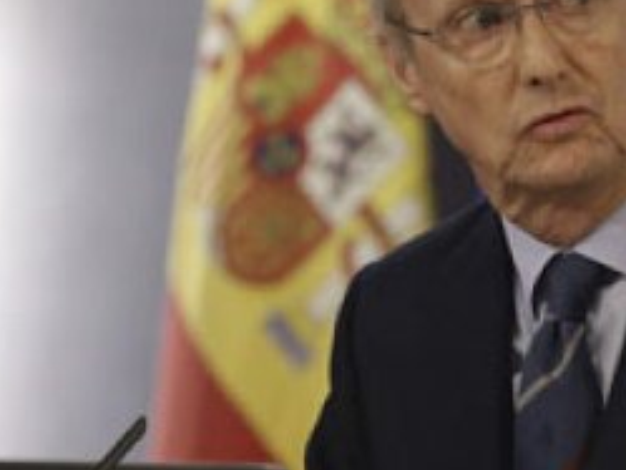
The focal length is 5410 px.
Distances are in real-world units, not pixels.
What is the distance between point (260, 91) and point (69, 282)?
1246 mm

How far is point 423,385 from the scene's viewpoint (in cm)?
440

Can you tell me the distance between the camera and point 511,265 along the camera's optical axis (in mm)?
4452

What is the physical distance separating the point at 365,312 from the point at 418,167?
4.00 meters

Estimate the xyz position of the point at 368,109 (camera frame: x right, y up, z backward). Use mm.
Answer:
(88, 200, -8613)

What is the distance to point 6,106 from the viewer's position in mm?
9940

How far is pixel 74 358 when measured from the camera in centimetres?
984

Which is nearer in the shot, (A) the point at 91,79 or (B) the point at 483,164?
(B) the point at 483,164

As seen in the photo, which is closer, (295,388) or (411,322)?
(411,322)

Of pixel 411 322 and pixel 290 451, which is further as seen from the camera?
pixel 290 451

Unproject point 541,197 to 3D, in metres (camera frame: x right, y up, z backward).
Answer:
(0.18, 0.03, -4.25)

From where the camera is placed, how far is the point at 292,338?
870 cm

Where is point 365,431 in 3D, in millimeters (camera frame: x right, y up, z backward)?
(44, -162, -4485)

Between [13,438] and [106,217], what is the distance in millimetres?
444

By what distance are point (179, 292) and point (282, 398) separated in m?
0.25

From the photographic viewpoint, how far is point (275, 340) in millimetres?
8707

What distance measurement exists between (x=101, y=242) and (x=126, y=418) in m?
0.32

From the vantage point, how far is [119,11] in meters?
9.79

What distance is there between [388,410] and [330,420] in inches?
4.4

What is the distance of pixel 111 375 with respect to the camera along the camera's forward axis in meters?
9.80

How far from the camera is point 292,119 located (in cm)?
865
